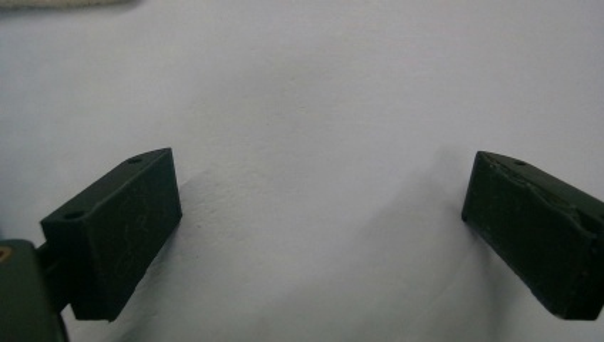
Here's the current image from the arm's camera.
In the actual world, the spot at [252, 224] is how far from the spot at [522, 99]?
11.5 cm
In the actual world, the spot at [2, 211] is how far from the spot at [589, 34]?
23.8 cm
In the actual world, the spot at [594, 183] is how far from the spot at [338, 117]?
9.3 cm
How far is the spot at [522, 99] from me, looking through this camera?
12.2 cm
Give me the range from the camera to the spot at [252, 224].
9.7 cm
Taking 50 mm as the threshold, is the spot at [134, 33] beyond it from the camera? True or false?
true
